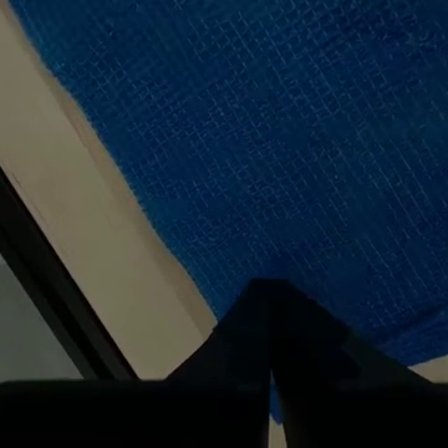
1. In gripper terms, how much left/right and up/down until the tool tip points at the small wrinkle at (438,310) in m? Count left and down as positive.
(-0.042, 0.001)
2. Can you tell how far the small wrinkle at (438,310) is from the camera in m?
0.103
